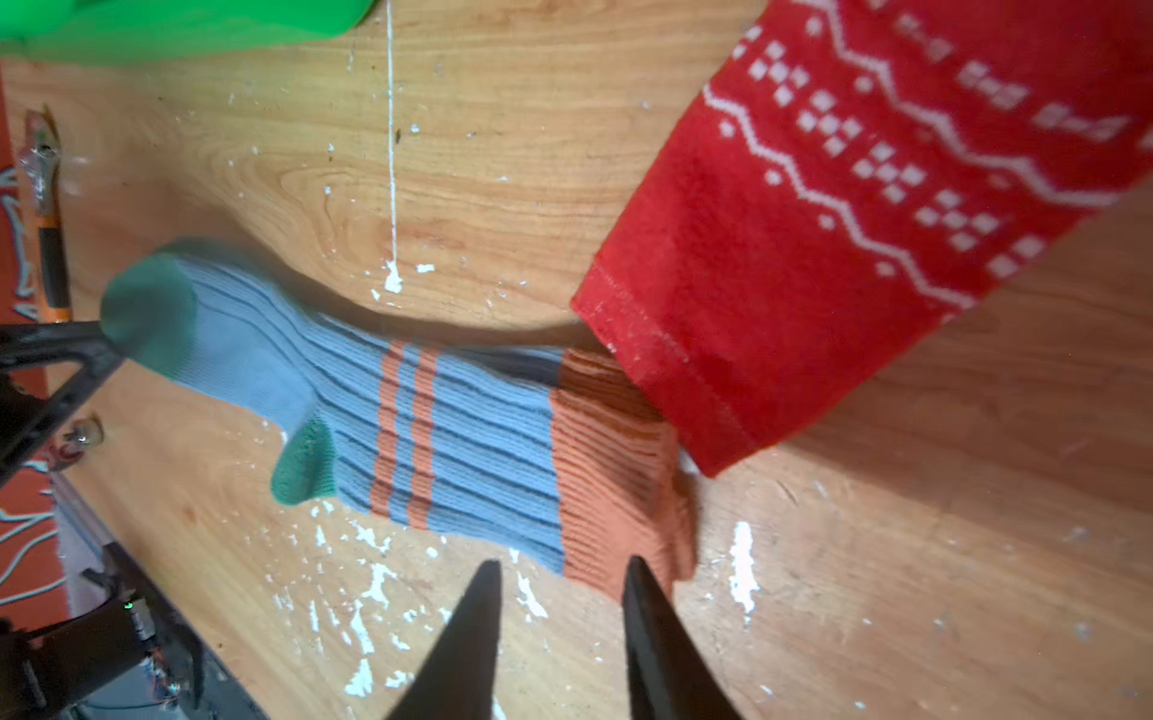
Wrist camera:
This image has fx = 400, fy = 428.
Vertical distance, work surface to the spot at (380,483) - 19mm.
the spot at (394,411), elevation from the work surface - 15mm.
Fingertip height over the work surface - 55mm.
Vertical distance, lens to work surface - 132mm.
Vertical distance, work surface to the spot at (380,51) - 0mm.
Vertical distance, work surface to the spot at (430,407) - 15mm.
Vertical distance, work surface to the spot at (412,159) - 0mm.
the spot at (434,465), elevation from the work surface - 16mm.
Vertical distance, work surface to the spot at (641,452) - 15mm.
